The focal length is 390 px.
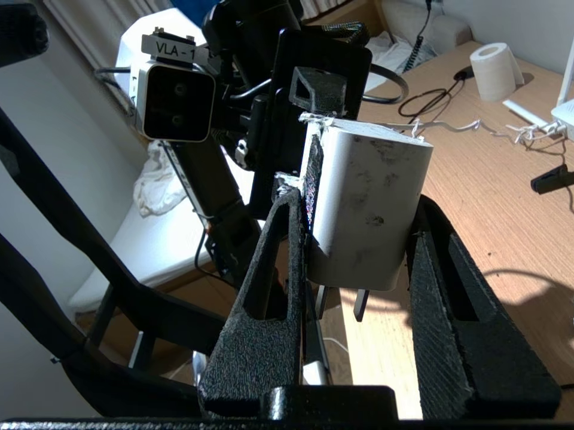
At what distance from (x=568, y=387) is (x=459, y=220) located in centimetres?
28.9

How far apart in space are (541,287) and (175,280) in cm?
119.6

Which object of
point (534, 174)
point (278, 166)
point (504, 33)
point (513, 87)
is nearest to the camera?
point (278, 166)

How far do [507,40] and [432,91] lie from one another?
0.727ft

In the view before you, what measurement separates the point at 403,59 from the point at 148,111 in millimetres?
1458

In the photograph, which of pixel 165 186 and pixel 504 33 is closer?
pixel 504 33

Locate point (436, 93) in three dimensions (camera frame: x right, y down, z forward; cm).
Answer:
(38.8, -31.6, 97.5)

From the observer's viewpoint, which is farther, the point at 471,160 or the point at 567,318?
the point at 471,160

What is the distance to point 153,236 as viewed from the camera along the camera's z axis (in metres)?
1.70

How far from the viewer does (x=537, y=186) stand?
53.1 centimetres

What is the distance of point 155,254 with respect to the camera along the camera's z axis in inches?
60.13

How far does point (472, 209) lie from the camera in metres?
0.58

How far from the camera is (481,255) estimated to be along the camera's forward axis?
50.1 centimetres

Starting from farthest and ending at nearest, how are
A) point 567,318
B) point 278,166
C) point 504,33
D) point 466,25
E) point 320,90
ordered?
1. point 466,25
2. point 504,33
3. point 567,318
4. point 278,166
5. point 320,90

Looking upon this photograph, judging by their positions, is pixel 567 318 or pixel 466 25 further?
pixel 466 25

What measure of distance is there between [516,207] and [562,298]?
0.574 feet

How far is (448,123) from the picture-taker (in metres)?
0.82

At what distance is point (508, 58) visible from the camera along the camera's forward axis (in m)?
0.77

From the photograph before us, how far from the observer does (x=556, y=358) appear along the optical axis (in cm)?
35.5

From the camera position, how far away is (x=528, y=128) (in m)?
0.65

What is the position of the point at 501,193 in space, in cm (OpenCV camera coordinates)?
(33.3, -3.4, 57.3)

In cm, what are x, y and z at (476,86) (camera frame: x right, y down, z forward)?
(45.8, -31.1, 89.5)

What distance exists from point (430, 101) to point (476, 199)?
0.45m
